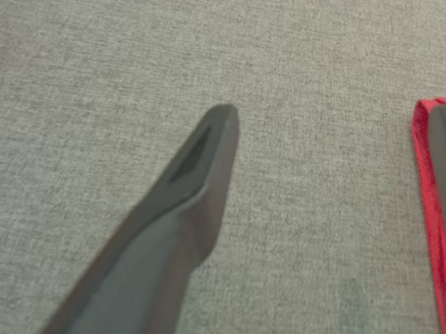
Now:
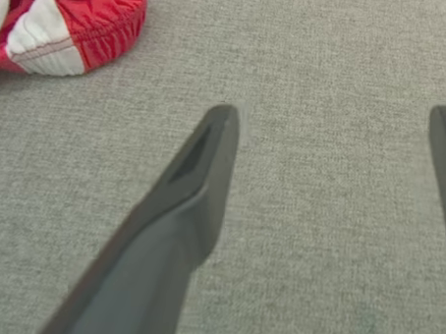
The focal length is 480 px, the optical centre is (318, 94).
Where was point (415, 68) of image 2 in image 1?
[319, 132]
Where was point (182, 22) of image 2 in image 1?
[20, 62]
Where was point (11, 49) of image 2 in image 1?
out of view
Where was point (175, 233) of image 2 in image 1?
on the gripper
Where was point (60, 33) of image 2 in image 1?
out of view
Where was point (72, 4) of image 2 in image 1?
out of view
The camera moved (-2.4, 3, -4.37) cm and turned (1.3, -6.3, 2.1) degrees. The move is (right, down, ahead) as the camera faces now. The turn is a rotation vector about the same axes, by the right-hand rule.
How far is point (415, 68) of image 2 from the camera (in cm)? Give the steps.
Same point in image 1: (319, 132)
Lens distortion: small
With the camera's turn undone = (319, 132) rotated by (-1.3, 6.3, -2.1) degrees = (374, 142)
Shift in y = 142 - 68 = 74 px
Pixels from centre = 142 - 94 = 48 px
Depth = (focal length * move down - pixels from centre * move ahead) / shift = (480 * 3 - 48 * (-4.37)) / 74 = (1440 - (-209.76)) / 74 = 1649.76 / 74 = 22.3 cm
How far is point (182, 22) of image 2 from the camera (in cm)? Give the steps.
Same point in image 1: (20, 62)
Lens distortion: small
With the camera's turn undone = (20, 62) rotated by (-1.3, 6.3, -2.1) degrees = (88, 84)
Shift in x = 88 - 182 = -94 px
Pixels from centre = 88 - 318 = -230 px
Depth = (focal length * move right - pixels from centre * move ahead) / shift = (480 * (-2.4) - (-230) * (-4.37)) / (-94) = (-1152 - 1005.1) / (-94) = -2157.1 / (-94) = 22.9 cm
